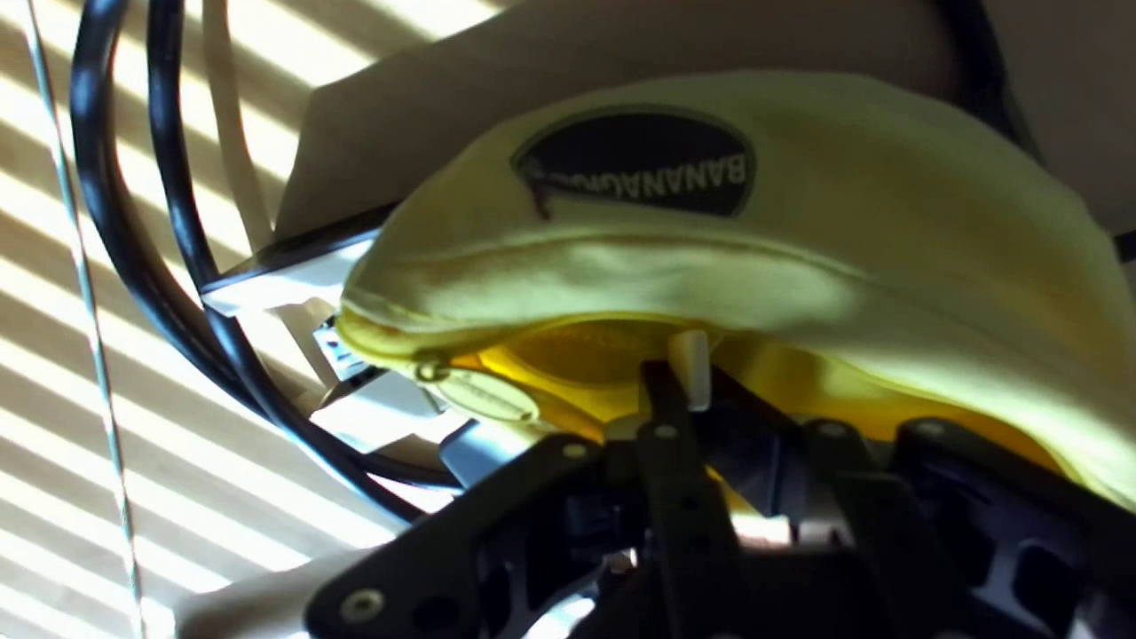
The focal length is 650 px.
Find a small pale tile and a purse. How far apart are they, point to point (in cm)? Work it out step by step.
Small pale tile: at (699, 369), depth: about 14.6 cm
Purse: at (800, 169), depth: about 12.6 cm
Offset in the image plane: about 4.3 cm
Depth offset = 14.6 - 12.6 = 2.0 cm
Total distance = sqrt(offset in the image plane^2 + depth offset^2) = sqrt(4.3^2 + 2.0^2) = 4.7 cm
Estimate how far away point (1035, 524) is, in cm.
10.0
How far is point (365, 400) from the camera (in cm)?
18.0
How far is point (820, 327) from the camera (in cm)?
13.1
